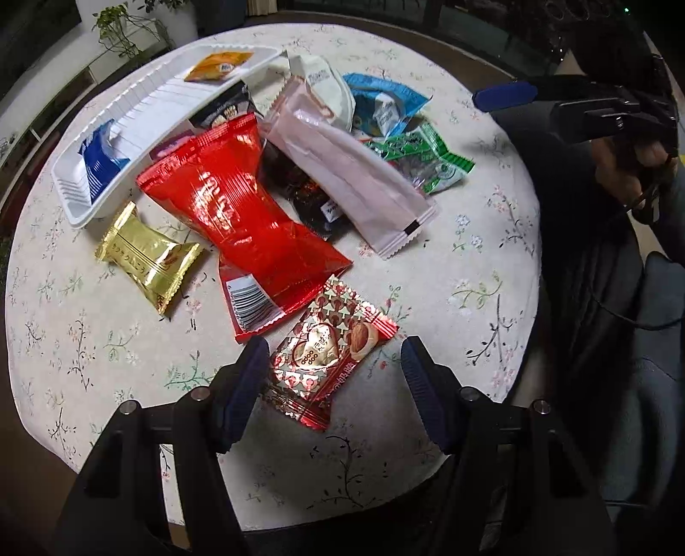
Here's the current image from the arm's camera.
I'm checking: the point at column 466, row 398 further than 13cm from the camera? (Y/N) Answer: N
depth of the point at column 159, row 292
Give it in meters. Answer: 0.146m
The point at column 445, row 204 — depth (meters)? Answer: 0.185m
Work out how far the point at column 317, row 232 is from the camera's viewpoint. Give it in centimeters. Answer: 16.5cm
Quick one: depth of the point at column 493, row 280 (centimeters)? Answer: 16.1cm
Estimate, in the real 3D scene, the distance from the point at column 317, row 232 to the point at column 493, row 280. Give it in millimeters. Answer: 126mm
